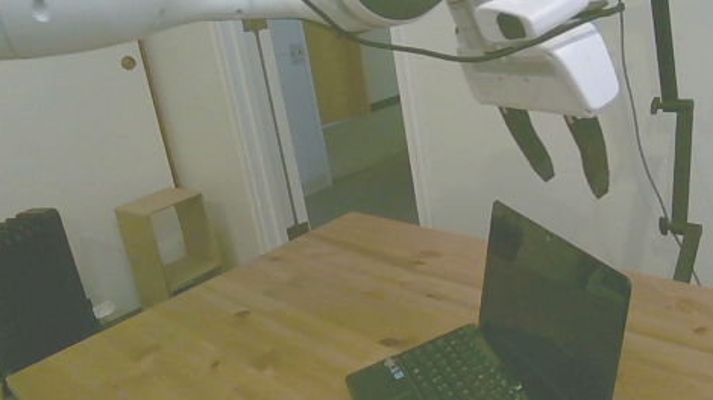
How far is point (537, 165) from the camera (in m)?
0.643
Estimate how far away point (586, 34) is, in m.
0.485
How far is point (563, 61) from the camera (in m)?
0.479
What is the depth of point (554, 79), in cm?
51.3
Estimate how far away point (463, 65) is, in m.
0.641
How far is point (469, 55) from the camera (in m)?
0.618
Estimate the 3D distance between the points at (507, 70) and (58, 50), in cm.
35.9
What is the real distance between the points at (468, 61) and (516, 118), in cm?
7.9
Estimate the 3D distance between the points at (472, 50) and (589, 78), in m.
0.156
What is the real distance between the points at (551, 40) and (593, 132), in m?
0.111
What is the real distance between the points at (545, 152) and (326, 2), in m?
0.279
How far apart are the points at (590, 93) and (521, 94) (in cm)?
9.9
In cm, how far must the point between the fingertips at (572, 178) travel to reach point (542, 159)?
4.3
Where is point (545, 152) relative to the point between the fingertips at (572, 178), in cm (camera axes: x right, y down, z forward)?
-2.3, -2.6, 3.0
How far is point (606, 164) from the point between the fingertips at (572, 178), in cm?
5.5
